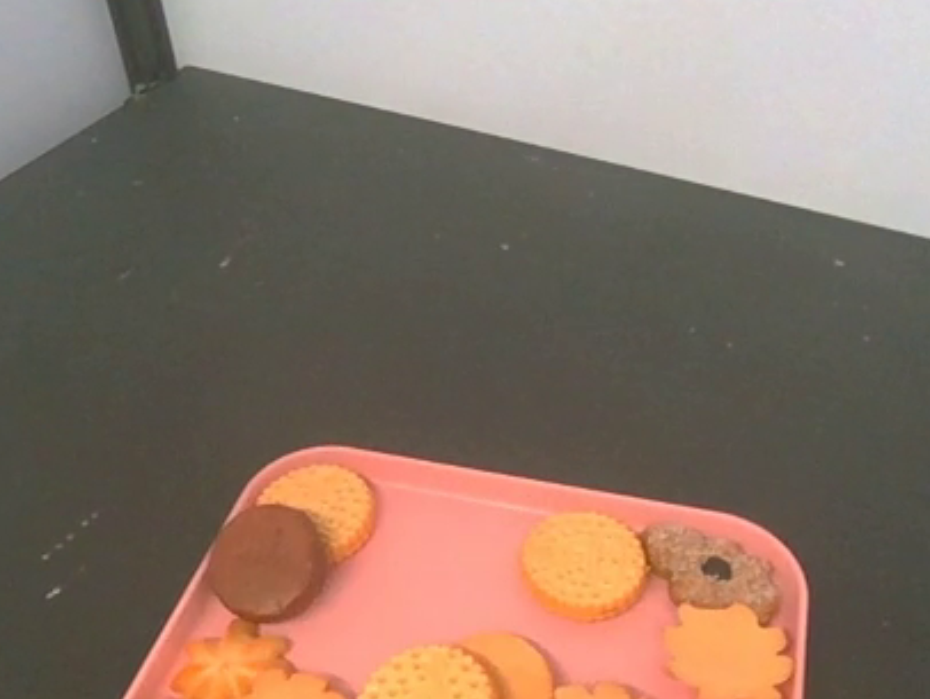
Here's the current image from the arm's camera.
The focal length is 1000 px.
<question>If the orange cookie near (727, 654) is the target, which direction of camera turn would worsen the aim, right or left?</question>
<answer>Left</answer>
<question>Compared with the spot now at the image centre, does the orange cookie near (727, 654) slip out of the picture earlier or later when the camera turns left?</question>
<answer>Earlier</answer>
